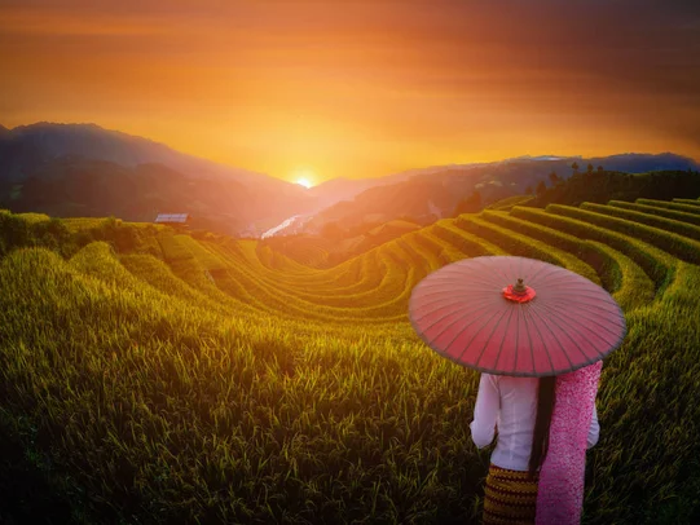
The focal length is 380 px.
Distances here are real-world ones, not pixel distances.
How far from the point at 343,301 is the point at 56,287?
59.8ft

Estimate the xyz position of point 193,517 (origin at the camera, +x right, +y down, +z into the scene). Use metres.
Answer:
(-1.15, 1.88, 2.86)

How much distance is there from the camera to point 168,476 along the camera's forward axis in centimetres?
302

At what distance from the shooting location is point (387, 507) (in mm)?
2867

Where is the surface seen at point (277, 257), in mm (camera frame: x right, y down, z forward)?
(-10303, -629, 55146)

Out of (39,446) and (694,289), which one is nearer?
(39,446)

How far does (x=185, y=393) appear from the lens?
3853 millimetres

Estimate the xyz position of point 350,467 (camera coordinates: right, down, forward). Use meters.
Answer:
(0.00, 1.63, 3.04)

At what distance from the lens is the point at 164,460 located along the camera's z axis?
3.10 metres

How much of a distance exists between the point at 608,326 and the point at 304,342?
3.67 meters

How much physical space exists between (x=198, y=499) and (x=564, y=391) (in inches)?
105

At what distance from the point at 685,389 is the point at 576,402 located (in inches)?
167

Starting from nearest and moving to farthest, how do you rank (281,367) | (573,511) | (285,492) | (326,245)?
(573,511), (285,492), (281,367), (326,245)

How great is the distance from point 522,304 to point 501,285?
0.20m

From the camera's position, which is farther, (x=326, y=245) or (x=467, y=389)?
(x=326, y=245)

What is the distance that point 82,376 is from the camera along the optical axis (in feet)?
13.5

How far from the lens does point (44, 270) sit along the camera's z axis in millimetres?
7077

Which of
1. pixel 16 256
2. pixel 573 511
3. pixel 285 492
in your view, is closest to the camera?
pixel 573 511

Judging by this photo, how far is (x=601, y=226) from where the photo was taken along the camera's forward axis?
2086cm

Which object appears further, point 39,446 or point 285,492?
point 39,446

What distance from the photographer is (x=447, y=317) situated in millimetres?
2002

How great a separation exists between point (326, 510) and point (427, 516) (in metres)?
0.76

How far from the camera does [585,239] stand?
764 inches
